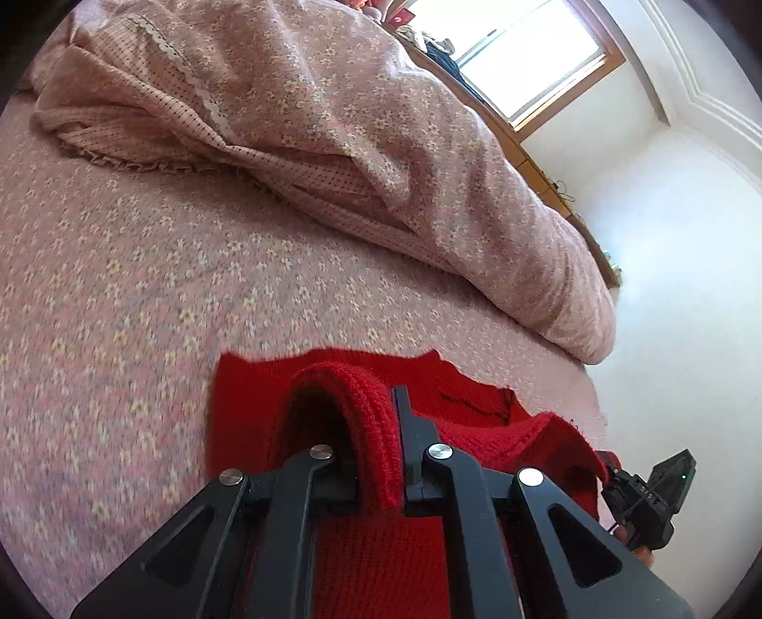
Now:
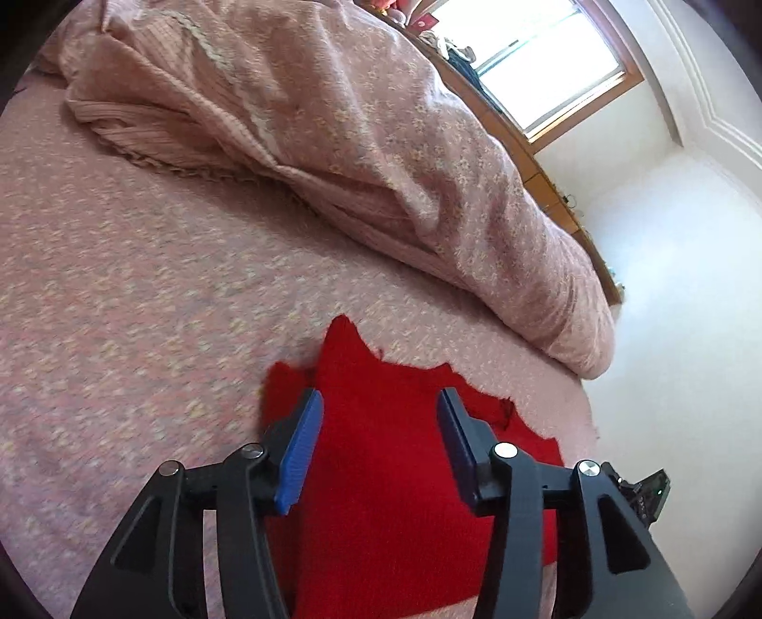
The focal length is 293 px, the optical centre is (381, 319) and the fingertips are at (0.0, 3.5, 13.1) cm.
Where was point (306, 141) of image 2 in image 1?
[257, 117]
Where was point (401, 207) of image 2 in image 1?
[365, 178]
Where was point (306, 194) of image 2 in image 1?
[266, 178]
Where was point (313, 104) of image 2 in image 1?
[263, 80]
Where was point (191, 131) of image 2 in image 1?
[147, 125]
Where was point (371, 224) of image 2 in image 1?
[337, 204]
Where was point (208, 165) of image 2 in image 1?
[165, 157]
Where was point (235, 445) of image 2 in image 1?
[180, 449]
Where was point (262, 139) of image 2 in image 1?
[214, 122]
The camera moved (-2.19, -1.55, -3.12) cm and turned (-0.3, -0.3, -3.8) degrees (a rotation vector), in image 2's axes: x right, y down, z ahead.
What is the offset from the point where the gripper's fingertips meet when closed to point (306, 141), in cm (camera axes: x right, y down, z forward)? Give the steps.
Same point in image 1: (257, 117)
Lens distortion: too large to triangulate
Estimated depth ≈ 20.4 cm
Right of the camera ≈ -6.2 cm
Down from the camera ≈ -14.7 cm
Offset = (right, down, depth) − fingertips = (-6.2, -14.7, 20.4) − (0.0, 3.5, 13.1) = (-6.2, -18.2, 7.3) cm
Between the fingers? no
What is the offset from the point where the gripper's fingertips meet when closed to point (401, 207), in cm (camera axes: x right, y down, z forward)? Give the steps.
Same point in image 1: (365, 178)
Lens distortion: too large to triangulate
Estimated depth ≈ 26.0 cm
Right of the camera ≈ 1.9 cm
Down from the camera ≈ -10.5 cm
Offset = (right, down, depth) − fingertips = (1.9, -10.5, 26.0) − (0.0, 3.5, 13.1) = (1.9, -14.0, 12.9) cm
Between the fingers? no
